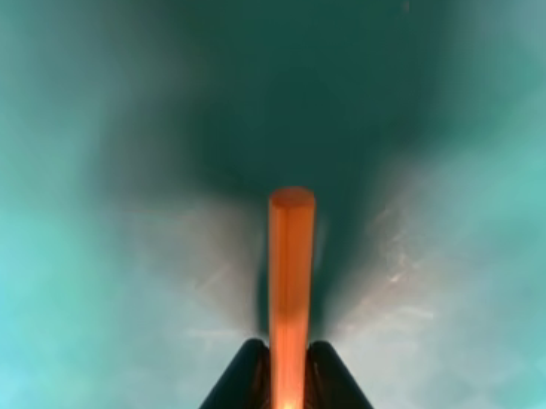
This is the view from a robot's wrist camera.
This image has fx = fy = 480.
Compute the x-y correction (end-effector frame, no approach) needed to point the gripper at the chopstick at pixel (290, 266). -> 0.0 in right, then 0.9 in up
